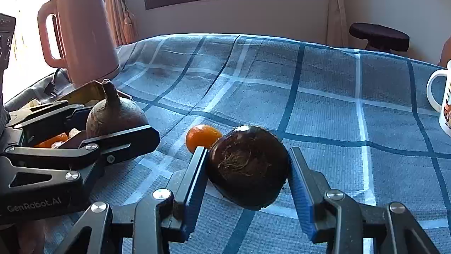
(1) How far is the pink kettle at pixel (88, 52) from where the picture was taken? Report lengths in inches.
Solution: Somewhere near 15.0 in.
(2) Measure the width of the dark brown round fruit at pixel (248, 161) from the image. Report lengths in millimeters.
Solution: I'd estimate 42 mm.
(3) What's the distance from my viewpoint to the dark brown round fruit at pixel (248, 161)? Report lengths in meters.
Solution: Somewhere near 0.102 m.
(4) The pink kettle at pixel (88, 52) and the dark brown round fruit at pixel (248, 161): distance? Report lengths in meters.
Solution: I get 0.465 m.
